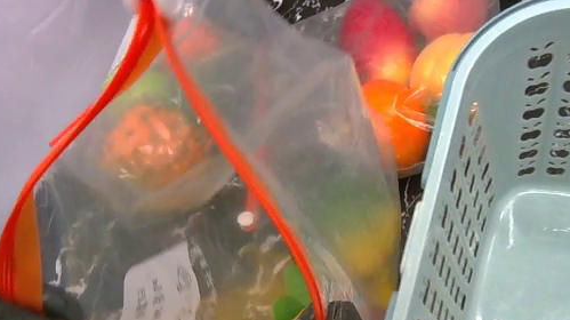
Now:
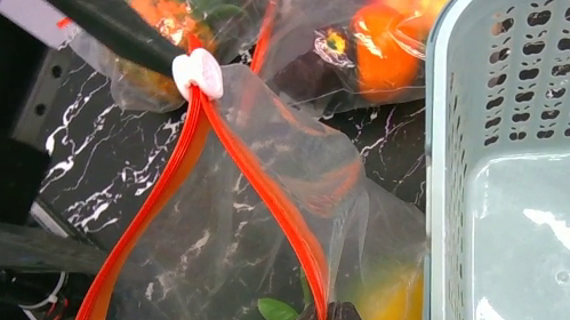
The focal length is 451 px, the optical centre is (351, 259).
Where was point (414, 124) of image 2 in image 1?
hidden
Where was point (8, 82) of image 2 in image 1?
moved
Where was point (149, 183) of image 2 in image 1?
hidden
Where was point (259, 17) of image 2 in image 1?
[252, 106]
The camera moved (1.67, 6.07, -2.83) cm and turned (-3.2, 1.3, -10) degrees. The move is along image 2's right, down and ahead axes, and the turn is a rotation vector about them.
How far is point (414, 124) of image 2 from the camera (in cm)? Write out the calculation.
Match in image 1: hidden, so can't triangulate
Depth by eye ≈ 43.7 cm
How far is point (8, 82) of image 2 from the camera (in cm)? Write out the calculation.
Match in image 1: it moved, so can't triangulate
Depth by eye ≈ 19.4 cm
